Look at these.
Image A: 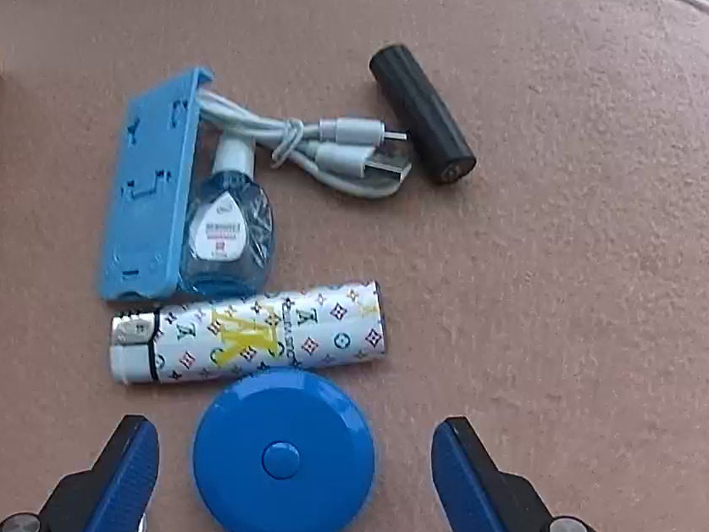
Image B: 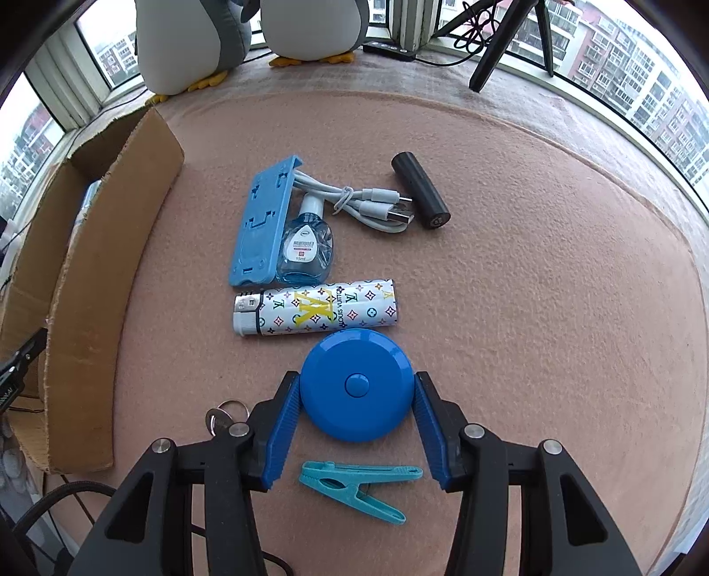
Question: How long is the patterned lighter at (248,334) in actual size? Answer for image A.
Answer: 8.1 cm

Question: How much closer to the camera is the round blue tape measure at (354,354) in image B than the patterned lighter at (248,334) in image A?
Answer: 3.4 cm

